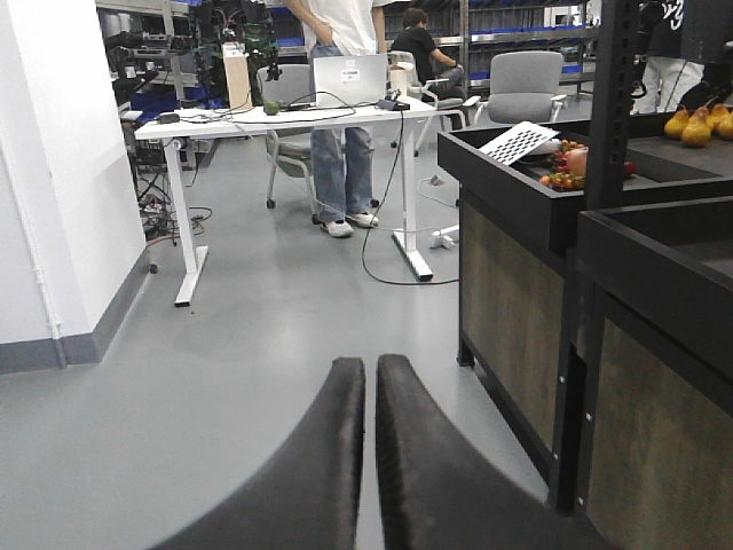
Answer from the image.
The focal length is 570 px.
Given 1ft, is the surface at (636, 238) nearer the camera than that? (yes/no) -> no
The surface at (149, 307) is it farther from camera than the surface at (23, 214)? (yes/no) -> yes
Range to the surface at (233, 482) (feet)? -> 4.7ft
Where along the depth axis is the surface at (284, 109), counting from the camera (feet)? -> 8.4ft
Okay, the surface at (215, 389) versus the surface at (268, 335): which one's closer to the camera? -> the surface at (215, 389)
how far is the surface at (215, 389) from the surface at (149, 307) in real life
Answer in feet. -> 2.6ft
